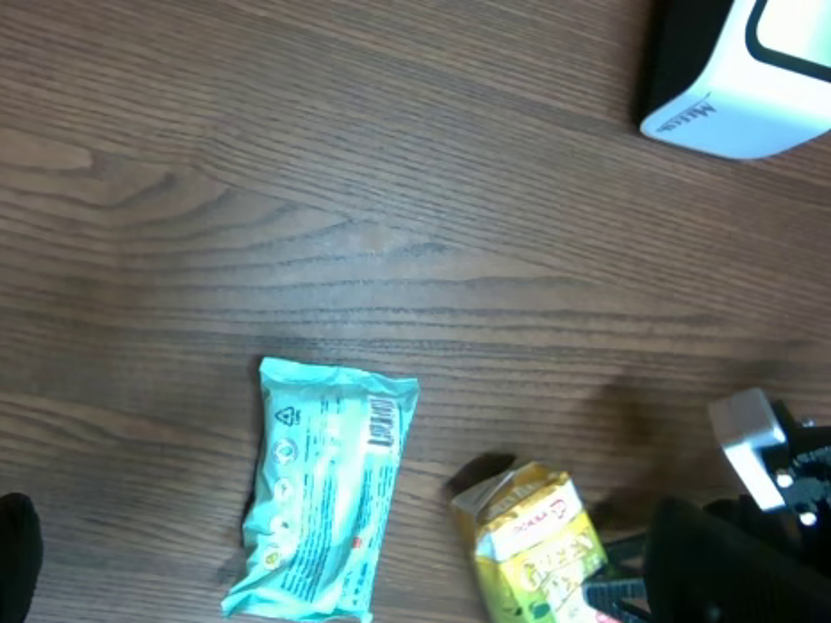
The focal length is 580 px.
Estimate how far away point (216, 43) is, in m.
0.291
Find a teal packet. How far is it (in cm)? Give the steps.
Position in the image: (337, 409)
Edge pixels: (255, 486), (389, 508)
Size in the image = sqrt((389 - 255)^2 + (508 - 486)^2) = 136 px
Real size: about 6.7 cm
Distance = focal length * real size / size in the image = 580 * 6.7 / 136 = 28.6 cm
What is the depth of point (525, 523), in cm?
27.8
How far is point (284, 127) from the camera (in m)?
0.299
